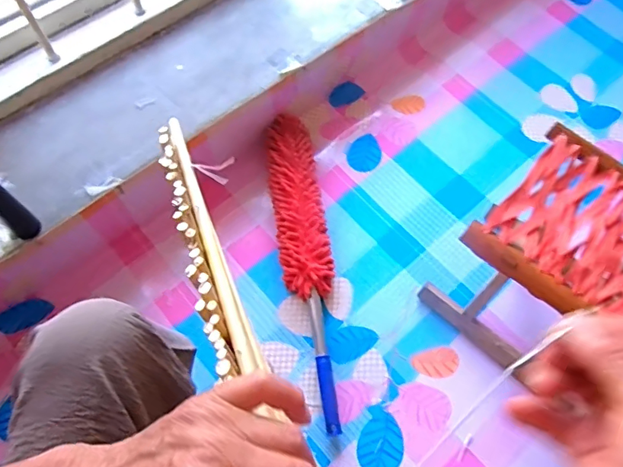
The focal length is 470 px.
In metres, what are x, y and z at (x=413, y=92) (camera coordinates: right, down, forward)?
(0.212, -0.295, 0.988)

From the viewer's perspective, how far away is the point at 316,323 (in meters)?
0.761

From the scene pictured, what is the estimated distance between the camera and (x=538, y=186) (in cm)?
62.6

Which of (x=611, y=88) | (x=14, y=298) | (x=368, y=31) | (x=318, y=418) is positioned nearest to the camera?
(x=318, y=418)

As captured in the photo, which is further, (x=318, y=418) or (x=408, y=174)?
(x=408, y=174)

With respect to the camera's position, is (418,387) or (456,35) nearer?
(418,387)

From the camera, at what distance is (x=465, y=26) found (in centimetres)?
104.0

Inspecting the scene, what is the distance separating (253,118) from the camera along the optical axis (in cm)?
81.1

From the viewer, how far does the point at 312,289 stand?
767mm

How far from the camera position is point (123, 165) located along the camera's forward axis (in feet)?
2.424

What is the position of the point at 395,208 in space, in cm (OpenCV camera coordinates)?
(15.5, -4.6, 88.1)

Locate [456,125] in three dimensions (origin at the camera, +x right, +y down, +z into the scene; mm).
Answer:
(292, -216, 952)

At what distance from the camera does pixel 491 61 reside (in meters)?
1.030

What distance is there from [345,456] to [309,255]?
0.308 meters

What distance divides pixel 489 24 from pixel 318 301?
0.746m

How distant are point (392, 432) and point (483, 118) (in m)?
0.633

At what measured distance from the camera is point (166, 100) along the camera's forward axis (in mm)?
756

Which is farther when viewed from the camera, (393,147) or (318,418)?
(393,147)

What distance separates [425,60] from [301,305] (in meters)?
0.604

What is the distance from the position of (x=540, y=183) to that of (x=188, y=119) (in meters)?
0.520

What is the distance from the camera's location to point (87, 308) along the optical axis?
382 millimetres

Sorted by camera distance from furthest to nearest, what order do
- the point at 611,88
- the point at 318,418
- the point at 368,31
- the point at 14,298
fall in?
the point at 611,88, the point at 368,31, the point at 14,298, the point at 318,418

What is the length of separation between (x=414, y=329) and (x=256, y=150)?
413 millimetres
